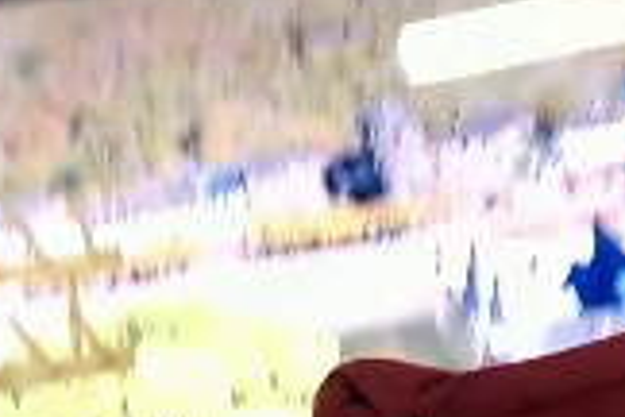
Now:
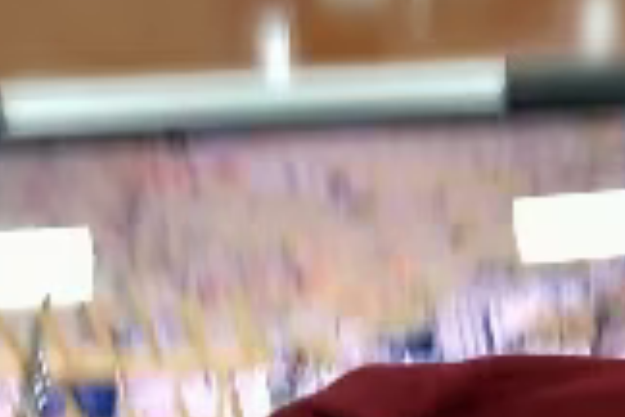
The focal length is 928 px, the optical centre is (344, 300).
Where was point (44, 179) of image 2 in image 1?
out of view
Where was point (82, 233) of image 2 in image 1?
out of view
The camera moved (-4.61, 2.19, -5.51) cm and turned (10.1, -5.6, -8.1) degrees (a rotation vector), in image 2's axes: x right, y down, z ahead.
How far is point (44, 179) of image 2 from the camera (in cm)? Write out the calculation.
In image 1: out of view, so can't triangulate
Depth by eye ~ 101.0 cm
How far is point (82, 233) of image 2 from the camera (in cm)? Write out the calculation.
In image 1: out of view, so can't triangulate
Depth by eye ~ 94.7 cm
